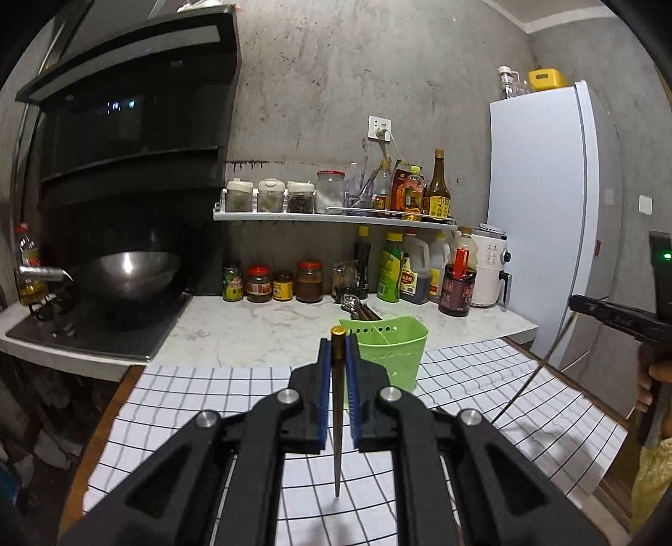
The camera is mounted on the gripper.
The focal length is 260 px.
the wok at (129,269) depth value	25.8 inches.
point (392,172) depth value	33.0 inches.
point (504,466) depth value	1.6 inches.
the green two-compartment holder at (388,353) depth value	14.5 inches.
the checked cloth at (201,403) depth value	13.7 inches.
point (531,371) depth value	18.0 inches.
